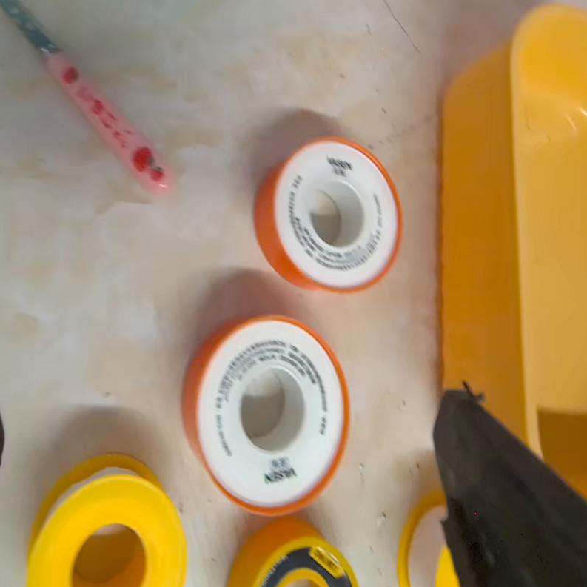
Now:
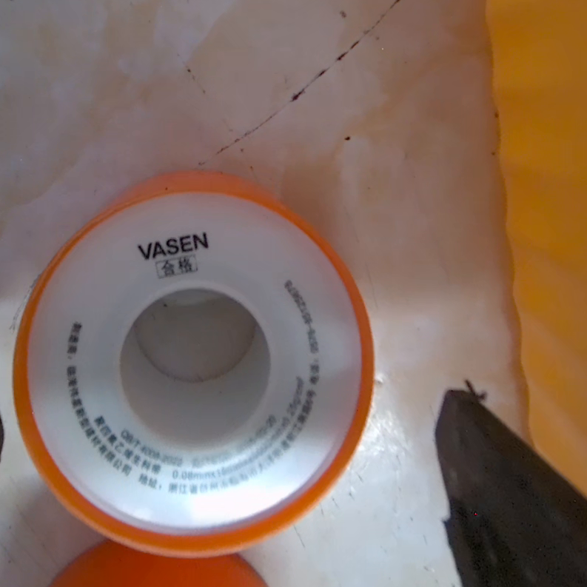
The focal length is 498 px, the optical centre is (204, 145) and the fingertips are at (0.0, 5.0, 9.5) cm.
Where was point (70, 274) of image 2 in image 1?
[301, 158]
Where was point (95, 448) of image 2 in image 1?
[293, 231]
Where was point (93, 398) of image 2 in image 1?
[297, 209]
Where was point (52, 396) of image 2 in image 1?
[282, 202]
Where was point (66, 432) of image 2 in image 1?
[285, 219]
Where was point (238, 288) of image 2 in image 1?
[358, 190]
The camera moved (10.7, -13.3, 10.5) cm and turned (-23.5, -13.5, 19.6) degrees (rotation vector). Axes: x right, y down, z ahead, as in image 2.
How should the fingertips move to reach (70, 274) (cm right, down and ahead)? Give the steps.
In image 1: (301, 158)
Lens distortion: small
Without the rotation = (301, 158) rotated by (23.5, 13.5, -19.6) degrees = (406, -125)
Parallax in y = -125 − 274 = -399 px
Pixels from centre = -125 − 145 = -270 px
Depth = (focal length × move down − pixels from centre × move ahead) / parallax = (498 × (-13.3) − (-270) × 10.5) / (-399) = (-6623.4 − (-2835)) / (-399) = -3788.4 / (-399) = 9.5 cm
Right of the camera ≈ -2.5 cm
Down from the camera ≈ 2.3 cm
From the fingertips = (right, down, depth) − fingertips = (-2.5, 2.3, 9.5) − (0.0, 5.0, 9.5) = (-2.5, -2.7, 0.0) cm
Is that point where the fingertips would close? no
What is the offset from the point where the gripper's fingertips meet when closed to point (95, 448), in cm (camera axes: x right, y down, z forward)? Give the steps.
In image 1: (293, 231)
Lens distortion: small
Without the rotation = (293, 231) rotated by (23.5, 13.5, -19.6) degrees = (415, -36)
Parallax in y = -36 − 448 = -484 px
Pixels from centre = -36 − 145 = -181 px
Depth = (focal length × move down − pixels from centre × move ahead) / parallax = (498 × (-13.3) − (-181) × 10.5) / (-484) = (-6623.4 − (-1900.5)) / (-484) = -4722.9 / (-484) = 9.8 cm
Right of the camera ≈ -2.1 cm
Down from the camera ≈ 5.6 cm
From the fingertips = (right, down, depth) − fingertips = (-2.1, 5.6, 9.8) − (0.0, 5.0, 9.5) = (-2.1, 0.6, 0.3) cm
Is that point where the fingertips would close? maybe
